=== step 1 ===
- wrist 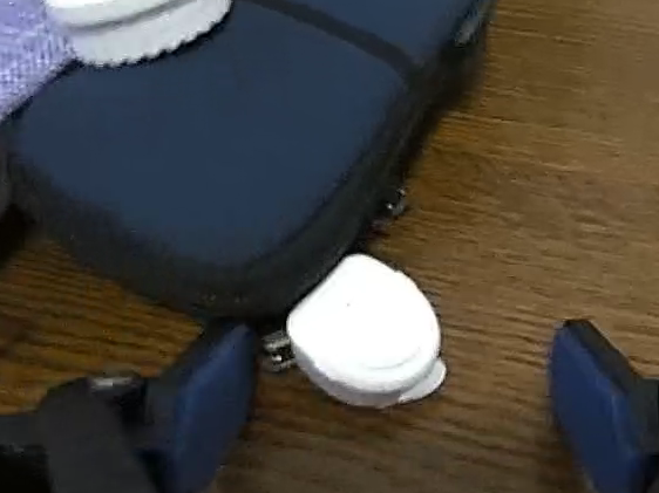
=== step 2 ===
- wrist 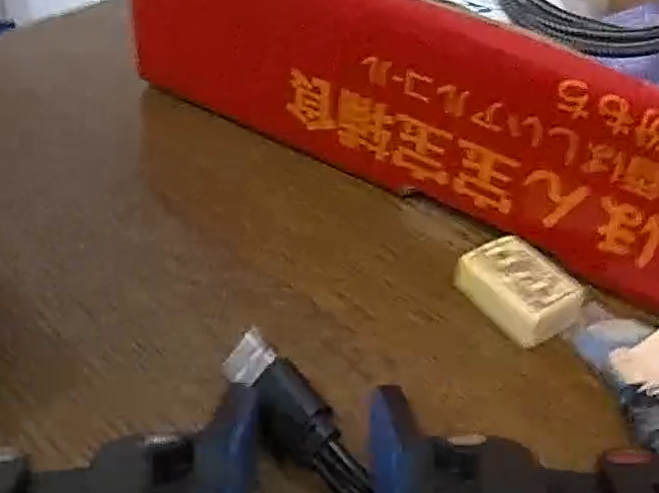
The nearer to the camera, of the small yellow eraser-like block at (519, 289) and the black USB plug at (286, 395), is the black USB plug.
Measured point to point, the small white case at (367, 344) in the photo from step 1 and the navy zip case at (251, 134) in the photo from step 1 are 4.8 centimeters apart.
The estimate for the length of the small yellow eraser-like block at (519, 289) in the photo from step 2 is 3.6 centimeters.
